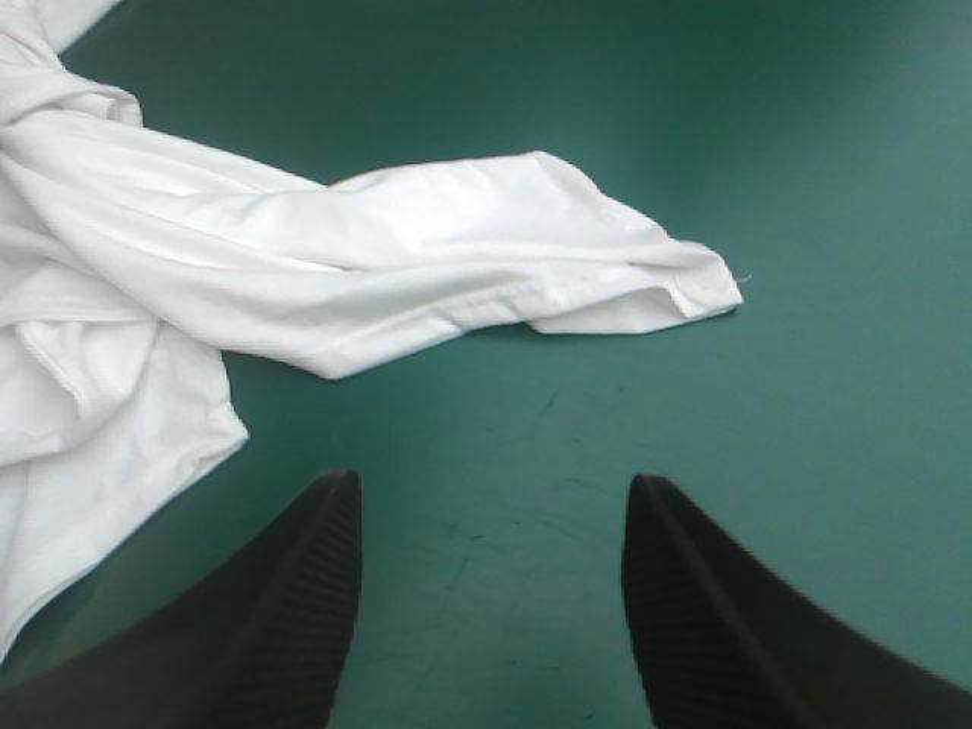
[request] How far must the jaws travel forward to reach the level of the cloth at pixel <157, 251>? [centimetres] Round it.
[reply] 34 centimetres
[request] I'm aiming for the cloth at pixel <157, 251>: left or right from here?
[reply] left
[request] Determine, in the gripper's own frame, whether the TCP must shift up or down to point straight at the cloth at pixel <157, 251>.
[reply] down
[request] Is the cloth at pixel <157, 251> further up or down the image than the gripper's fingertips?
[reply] up
